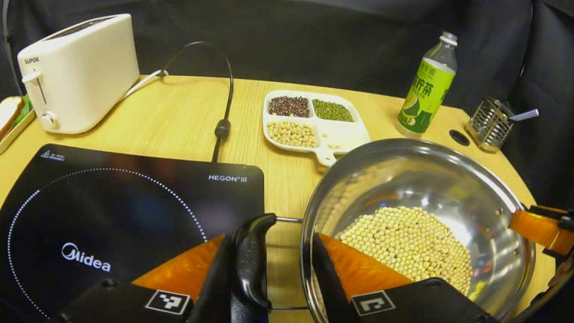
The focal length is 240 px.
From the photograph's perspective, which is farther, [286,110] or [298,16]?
[298,16]

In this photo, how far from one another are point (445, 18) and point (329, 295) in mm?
678

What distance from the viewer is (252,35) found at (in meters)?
0.447

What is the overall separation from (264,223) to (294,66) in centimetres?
47.9

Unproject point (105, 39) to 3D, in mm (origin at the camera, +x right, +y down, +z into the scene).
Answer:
(-272, -197, 231)

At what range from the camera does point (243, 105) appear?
1.199 ft

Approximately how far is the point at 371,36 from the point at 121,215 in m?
0.593

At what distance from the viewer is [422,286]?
7.4cm

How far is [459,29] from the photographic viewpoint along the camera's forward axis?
1.328ft

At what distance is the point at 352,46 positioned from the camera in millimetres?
483

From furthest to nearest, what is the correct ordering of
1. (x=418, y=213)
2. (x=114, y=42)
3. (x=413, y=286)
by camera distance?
(x=114, y=42) > (x=418, y=213) > (x=413, y=286)

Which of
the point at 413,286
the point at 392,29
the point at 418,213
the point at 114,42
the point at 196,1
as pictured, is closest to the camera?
the point at 413,286

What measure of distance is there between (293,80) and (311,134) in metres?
0.296

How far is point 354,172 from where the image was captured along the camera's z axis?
203mm

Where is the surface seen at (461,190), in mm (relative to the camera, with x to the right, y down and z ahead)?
(197, 43, 215)

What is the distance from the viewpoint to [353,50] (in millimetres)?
490

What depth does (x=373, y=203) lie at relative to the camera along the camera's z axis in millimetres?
222

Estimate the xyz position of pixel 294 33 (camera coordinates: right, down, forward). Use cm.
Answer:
(2.0, -32.3, 45.8)

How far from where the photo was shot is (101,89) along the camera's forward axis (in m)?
0.262

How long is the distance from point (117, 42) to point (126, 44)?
3.8cm

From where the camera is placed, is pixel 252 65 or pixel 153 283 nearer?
pixel 153 283

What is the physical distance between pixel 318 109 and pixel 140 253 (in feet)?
1.070
